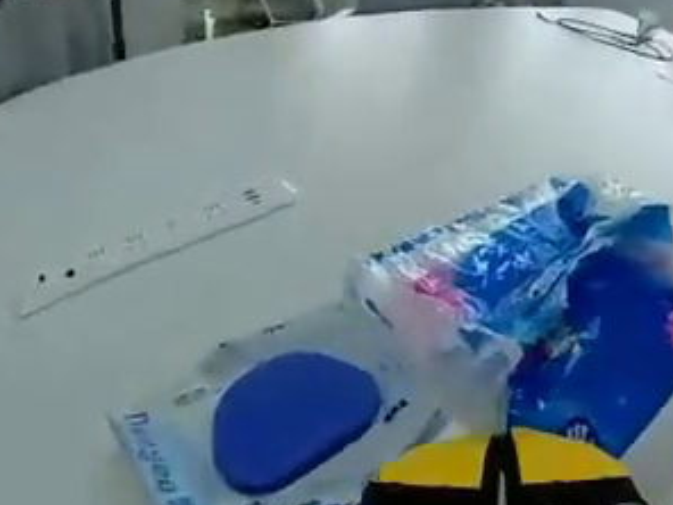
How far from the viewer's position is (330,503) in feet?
0.784

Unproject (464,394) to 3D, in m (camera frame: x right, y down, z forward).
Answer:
(0.031, 0.037, 0.117)

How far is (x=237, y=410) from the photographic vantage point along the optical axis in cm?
27.9

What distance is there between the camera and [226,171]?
1.669ft

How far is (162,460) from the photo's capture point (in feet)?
0.815

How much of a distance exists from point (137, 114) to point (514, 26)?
0.923 metres

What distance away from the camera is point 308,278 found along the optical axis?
0.385m

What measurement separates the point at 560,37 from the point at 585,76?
1.008 ft

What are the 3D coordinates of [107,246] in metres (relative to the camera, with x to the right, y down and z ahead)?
(-0.221, -0.002, 0.420)

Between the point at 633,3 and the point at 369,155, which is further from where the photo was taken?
the point at 633,3

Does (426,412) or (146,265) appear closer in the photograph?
(426,412)

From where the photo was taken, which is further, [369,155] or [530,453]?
[369,155]

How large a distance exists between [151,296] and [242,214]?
0.402ft

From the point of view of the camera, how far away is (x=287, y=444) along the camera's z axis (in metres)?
0.262

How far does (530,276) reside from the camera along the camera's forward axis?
15.6cm

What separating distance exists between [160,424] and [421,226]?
28.0cm

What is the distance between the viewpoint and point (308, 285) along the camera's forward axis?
37.8 centimetres

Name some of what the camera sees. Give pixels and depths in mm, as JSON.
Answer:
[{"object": "large round white table", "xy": [444, 112], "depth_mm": 620}]
